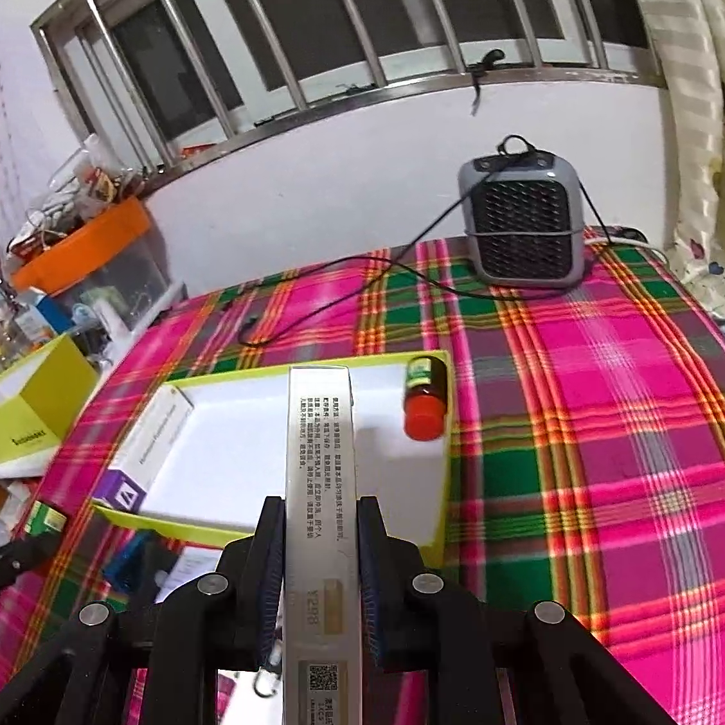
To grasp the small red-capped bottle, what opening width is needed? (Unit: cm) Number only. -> 2.9
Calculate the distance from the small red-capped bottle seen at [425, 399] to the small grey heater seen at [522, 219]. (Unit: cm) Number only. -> 20.5
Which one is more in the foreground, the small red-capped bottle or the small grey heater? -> small red-capped bottle
